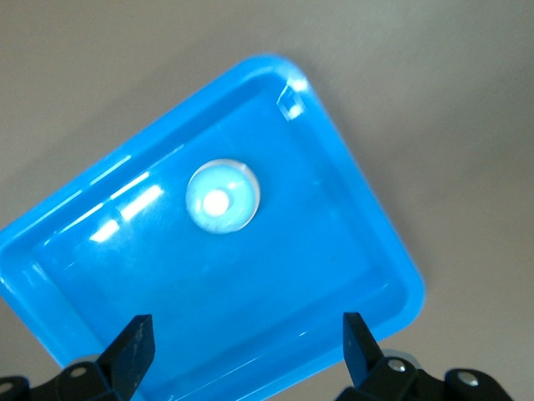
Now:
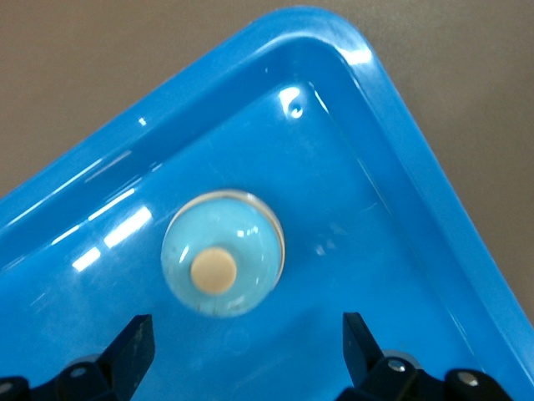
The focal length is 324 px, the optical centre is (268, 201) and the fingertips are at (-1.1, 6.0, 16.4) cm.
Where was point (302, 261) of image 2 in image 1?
[270, 202]
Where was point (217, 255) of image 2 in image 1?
[218, 194]
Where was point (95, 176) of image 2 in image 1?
[125, 167]
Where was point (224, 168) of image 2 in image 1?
[221, 146]
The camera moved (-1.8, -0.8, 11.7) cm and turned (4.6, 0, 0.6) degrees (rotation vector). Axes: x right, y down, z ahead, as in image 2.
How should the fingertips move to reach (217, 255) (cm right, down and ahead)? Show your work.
Same point in image 1: (218, 194)
Lens distortion: small
Without the rotation = (218, 194) rotated by (-4.6, 0, -0.6) degrees = (218, 221)
Shift in y = 221 - 255 = -34 px
Pixels from centre = 221 - 201 = 20 px
Depth = (focal length * move down - pixels from centre * move ahead) / shift = (324 * (-0.8) - 20 * 11.7) / (-34) = (-259.2 - 234) / (-34) = -493.2 / (-34) = 14.5 cm
Right of the camera = (x - centre x) * depth / focal length = (217 - 268) * 14.5 / 324 = -2.3 cm
Down from the camera = (y - centre y) * depth / focal length = (255 - 201) * 14.5 / 324 = 2.4 cm
From the fingertips = (right, down, depth) - fingertips = (-2.3, 2.4, 14.5) - (-1.1, 6.0, 16.4) = (-1.2, -3.6, -1.9) cm
Between the fingers? no
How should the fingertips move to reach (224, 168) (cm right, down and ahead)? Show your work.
Same point in image 1: (221, 146)
Lens distortion: small
Without the rotation = (221, 146) rotated by (-4.6, 0, -0.6) degrees = (221, 173)
Shift in y = 173 - 168 = 5 px, too small to triangulate
Depth ≈ 17.9 cm
Right of the camera = (x - centre x) * depth / focal length = (224 - 268) * 17.9 / 324 = -2.4 cm
Down from the camera = (y - centre y) * depth / focal length = (168 - 201) * 17.9 / 324 = -1.8 cm
From the fingertips = (right, down, depth) - fingertips = (-2.4, -1.8, 17.9) - (-1.1, 6.0, 16.4) = (-1.3, -7.8, 1.5) cm
Between the fingers? no
